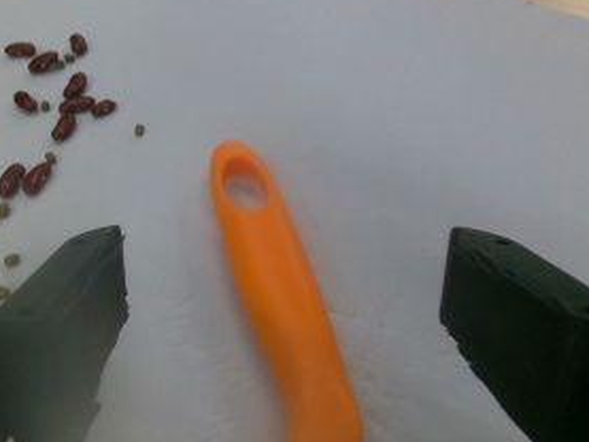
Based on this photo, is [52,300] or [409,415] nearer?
[52,300]

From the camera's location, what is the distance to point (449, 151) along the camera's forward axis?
19.7cm

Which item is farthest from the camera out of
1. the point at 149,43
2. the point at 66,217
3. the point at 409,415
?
the point at 149,43

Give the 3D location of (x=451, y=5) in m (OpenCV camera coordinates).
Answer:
(0.084, -0.116, 0.260)

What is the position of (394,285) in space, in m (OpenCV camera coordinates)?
(0.033, 0.022, 0.159)

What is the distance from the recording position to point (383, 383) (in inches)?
5.48

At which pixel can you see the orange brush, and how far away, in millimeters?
[281, 290], 144 millimeters

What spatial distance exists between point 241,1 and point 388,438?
0.225 m

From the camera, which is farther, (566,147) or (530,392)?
(566,147)

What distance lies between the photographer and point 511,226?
0.177 meters

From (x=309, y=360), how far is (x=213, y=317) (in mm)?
34

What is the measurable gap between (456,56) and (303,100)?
3.25 inches

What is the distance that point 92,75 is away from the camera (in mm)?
209

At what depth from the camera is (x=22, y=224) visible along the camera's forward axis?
159 mm

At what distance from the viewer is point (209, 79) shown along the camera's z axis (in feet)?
0.698

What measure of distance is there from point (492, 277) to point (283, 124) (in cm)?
13.2

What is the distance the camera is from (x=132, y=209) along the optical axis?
6.59 inches

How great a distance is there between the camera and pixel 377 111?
208 mm
